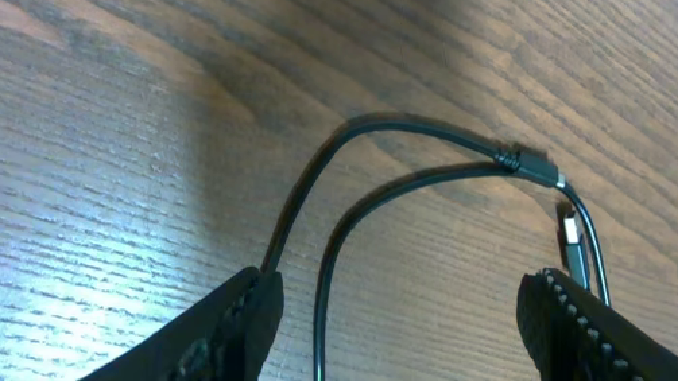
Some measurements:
### Relative to my gripper, is the small metal-tipped plug @ (541, 170) on the left or the right?
right

### Ignoring left-right and up-down, how far ahead of the fingers along the gripper's axis is the small metal-tipped plug @ (541, 170)?
10 centimeters

